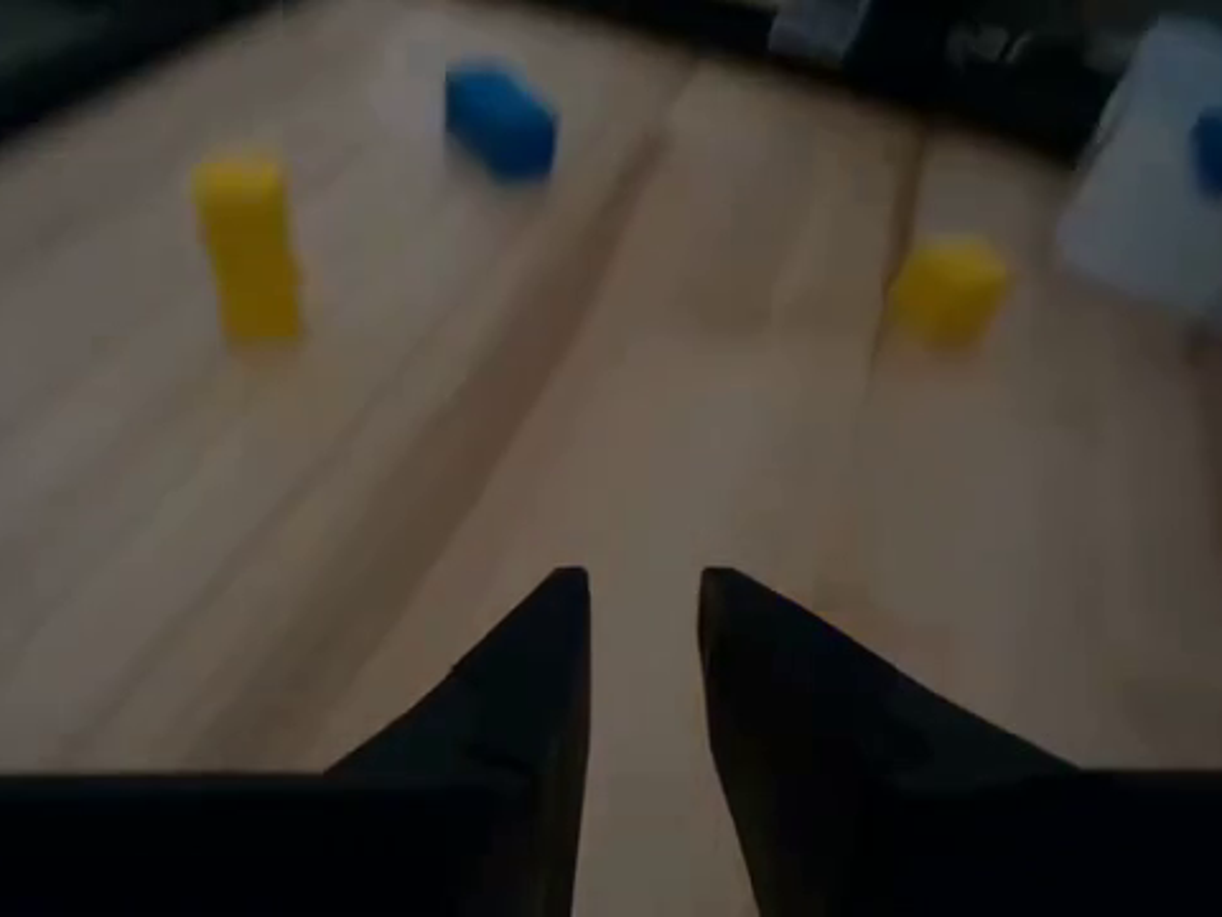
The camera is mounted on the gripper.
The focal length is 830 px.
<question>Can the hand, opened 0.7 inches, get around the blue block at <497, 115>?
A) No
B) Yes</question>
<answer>A</answer>
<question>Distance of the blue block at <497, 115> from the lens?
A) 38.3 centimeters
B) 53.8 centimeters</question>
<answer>A</answer>
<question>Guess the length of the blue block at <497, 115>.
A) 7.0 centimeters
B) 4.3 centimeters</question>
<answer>A</answer>
